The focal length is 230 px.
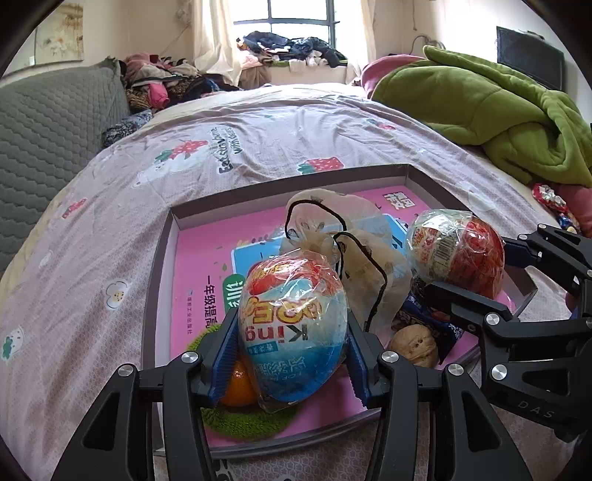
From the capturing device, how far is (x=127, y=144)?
0.520m

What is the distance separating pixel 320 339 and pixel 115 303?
18.9 centimetres

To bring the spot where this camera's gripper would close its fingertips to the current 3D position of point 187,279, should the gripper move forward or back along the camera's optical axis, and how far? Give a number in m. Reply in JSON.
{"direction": "forward", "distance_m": 0.054}

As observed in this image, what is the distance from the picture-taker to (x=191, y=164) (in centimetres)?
34.2

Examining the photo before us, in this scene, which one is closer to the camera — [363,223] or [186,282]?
[363,223]

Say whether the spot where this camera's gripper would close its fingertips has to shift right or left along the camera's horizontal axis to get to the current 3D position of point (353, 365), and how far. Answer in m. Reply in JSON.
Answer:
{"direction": "right", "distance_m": 0.025}

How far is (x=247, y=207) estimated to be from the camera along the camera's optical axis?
23.8 cm

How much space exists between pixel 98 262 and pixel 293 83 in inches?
108.67

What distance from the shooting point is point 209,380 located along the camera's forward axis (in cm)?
6.7

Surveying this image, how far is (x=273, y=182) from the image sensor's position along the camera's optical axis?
23.5cm

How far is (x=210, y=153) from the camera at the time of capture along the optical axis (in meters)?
0.364

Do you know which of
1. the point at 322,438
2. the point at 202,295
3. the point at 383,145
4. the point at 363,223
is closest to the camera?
the point at 322,438

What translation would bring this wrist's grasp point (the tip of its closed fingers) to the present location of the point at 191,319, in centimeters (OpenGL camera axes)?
(-7.6, -1.5, -2.6)

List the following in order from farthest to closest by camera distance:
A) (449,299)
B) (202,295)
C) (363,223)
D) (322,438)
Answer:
(202,295), (363,223), (449,299), (322,438)

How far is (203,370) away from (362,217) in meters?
0.123

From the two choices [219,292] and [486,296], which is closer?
[486,296]

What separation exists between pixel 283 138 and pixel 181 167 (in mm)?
196

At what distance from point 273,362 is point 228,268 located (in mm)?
121

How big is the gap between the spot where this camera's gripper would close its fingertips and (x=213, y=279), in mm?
85

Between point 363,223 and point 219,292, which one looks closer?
point 363,223

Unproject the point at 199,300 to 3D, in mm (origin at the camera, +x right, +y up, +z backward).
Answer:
(-73, -37, -169)

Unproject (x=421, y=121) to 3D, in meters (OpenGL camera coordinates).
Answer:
(0.377, 0.385, -0.505)

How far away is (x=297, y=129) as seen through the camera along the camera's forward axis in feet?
1.397

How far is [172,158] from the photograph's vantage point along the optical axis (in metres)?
0.368

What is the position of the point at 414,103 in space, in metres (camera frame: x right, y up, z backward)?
(0.365, 0.451, -0.504)

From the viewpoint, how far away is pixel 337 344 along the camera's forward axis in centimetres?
9.0

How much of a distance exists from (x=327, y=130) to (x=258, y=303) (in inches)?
17.15
